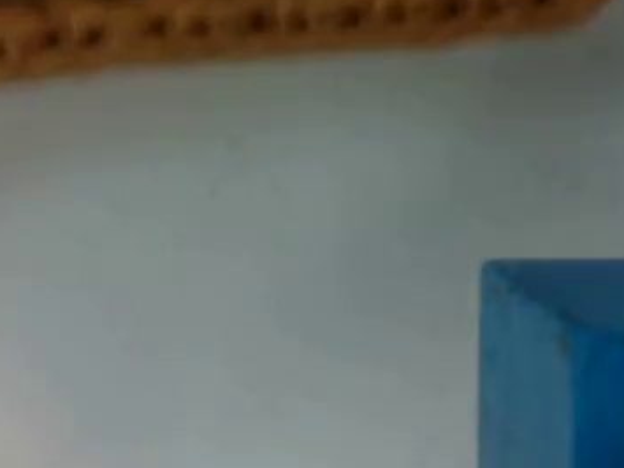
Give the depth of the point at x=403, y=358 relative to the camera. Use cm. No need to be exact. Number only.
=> 31
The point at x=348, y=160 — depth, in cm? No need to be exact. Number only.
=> 32
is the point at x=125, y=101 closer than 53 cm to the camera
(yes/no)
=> Yes.
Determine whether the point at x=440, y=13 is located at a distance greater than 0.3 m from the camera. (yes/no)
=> No.
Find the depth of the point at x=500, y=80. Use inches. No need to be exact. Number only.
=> 13
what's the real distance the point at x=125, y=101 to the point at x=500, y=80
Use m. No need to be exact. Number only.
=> 0.11
